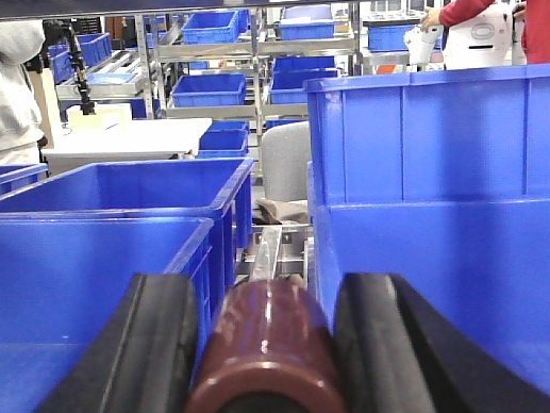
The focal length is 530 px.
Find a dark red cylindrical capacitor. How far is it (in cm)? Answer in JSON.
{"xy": [268, 376], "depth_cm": 9.1}
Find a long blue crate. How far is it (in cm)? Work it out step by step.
Position in the image: (502, 131)
Edges: (455, 70), (462, 198)
Size in pixels = sqrt((462 - 455)^2 + (198 - 70)^2) = 128 px
Real size: about 13.6 cm
Distance from the camera = focal length * real size / size in pixels = 530 * 13.6 / 128 = 56.3 cm
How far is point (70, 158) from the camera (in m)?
1.690
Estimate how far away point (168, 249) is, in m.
0.596
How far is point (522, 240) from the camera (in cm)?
54.5
